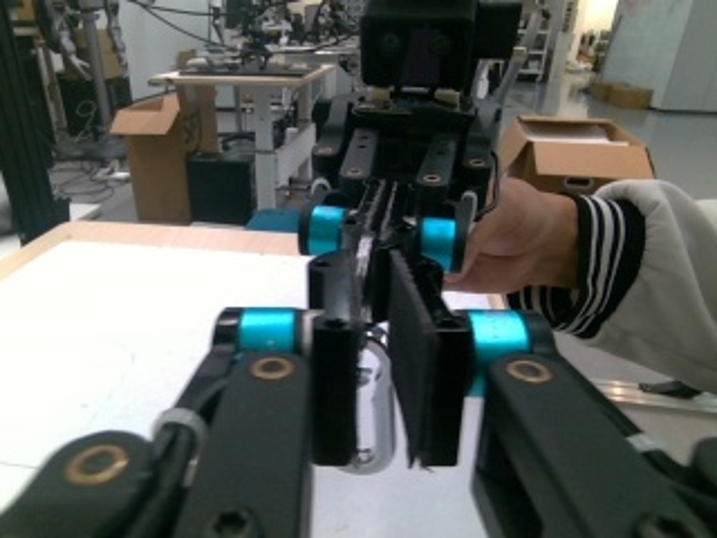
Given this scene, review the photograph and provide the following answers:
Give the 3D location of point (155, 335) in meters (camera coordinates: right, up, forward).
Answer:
(-0.177, -0.058, 0.411)

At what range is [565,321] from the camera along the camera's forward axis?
0.958ft

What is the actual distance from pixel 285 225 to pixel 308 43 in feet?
2.994

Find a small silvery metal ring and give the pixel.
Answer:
(377, 337)

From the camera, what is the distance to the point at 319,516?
10.60 inches

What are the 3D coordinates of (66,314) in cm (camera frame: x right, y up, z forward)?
(-27.2, -4.3, 43.1)

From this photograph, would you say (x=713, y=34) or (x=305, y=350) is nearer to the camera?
(x=305, y=350)

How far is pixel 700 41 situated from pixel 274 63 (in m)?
4.068

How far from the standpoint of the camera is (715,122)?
4529 millimetres

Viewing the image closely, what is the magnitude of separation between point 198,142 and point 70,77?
4.992ft

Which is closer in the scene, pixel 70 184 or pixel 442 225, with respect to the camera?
pixel 442 225

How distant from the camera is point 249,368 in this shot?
2.67 inches

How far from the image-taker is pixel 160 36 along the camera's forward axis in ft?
11.648

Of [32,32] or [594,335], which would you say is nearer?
[594,335]

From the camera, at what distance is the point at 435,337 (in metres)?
0.078

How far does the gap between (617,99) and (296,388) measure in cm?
555.8

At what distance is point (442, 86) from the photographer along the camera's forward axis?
0.200 metres

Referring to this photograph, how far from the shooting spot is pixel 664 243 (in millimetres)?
271
